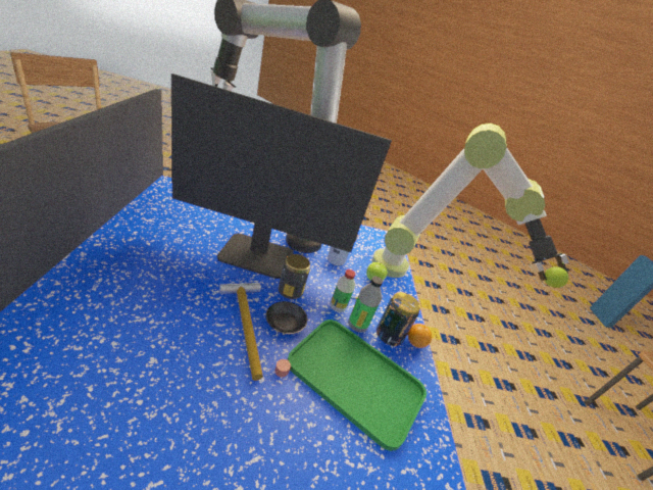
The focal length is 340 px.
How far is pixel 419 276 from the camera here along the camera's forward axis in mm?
2612

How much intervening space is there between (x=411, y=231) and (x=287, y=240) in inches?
17.08

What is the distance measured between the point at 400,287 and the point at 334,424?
565 mm

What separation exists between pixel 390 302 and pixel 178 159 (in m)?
0.73

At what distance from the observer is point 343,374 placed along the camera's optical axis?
0.83 m

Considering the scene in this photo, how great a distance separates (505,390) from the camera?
1.90m

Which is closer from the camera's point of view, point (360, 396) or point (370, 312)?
point (360, 396)

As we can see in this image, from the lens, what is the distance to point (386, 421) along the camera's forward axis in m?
0.76

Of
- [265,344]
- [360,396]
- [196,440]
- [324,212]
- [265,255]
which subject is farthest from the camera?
[265,255]

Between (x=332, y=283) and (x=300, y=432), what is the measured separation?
0.49 meters

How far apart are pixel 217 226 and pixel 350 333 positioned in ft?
2.01

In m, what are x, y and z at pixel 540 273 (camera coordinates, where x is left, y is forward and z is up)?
(-0.657, 1.038, -0.086)

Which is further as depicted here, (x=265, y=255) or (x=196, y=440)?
(x=265, y=255)

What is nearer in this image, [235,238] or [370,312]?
[370,312]

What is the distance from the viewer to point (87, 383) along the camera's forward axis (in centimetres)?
66.8

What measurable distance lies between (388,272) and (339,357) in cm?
42.6

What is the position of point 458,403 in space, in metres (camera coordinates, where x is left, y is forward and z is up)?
(-0.683, 1.748, -0.820)

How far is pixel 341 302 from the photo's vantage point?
0.98 m

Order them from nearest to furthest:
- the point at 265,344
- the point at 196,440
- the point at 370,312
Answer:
1. the point at 196,440
2. the point at 265,344
3. the point at 370,312

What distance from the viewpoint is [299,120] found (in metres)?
0.86

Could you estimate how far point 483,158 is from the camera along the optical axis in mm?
927

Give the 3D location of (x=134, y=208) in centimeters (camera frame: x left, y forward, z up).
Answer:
(66.2, 116.4, 12.5)

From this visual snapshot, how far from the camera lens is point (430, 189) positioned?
1.06m
